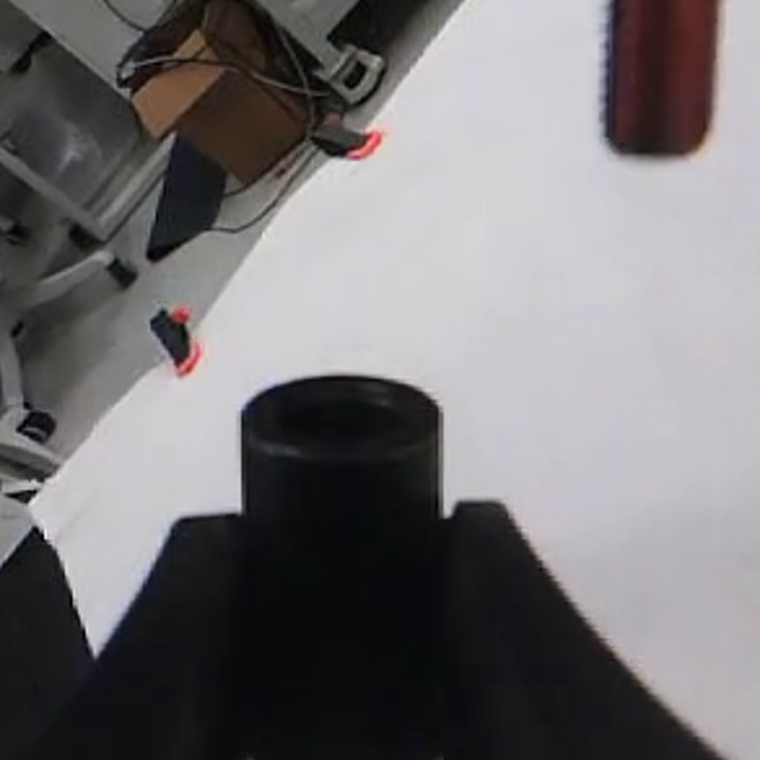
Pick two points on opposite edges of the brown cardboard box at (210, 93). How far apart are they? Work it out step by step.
Real span ≈ 39.0 cm
Endpoints: (174, 30), (258, 176)
Span in the image = √((258 − 174)² + (176 − 30)²) = 168 px
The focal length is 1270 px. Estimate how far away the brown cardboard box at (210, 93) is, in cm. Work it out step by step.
Depth = focal length × real span ÷ span in the image = 1270 × 39.0 ÷ 168 = 294.8 cm
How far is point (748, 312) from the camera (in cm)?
41.1
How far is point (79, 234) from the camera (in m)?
3.506
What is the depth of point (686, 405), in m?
0.405
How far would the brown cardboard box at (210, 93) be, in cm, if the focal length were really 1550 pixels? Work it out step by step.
Depth = focal length × real span ÷ span in the image = 1550 × 39.0 ÷ 168 = 359.8 cm
